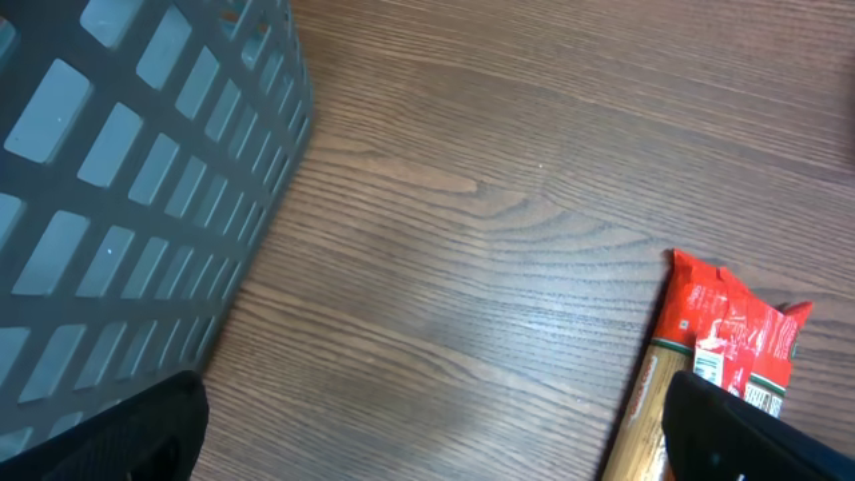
Q1. Determine the axial distance between the fingertips and the long orange-red package at pixel 708,361. Round it.
A1. 13 cm

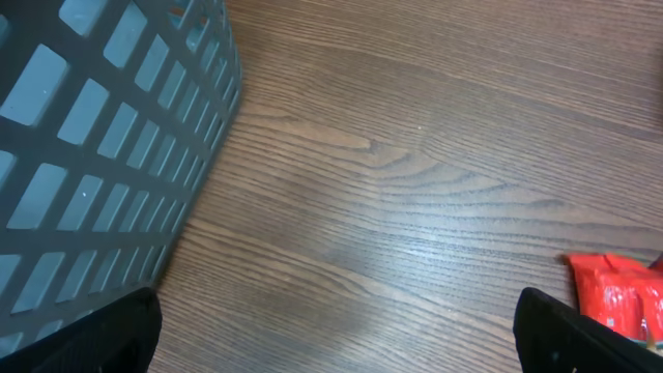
Q2. Determine the axial distance between the fingertips and the red sachet at pixel 616,295. Round it.
A2. 13 cm

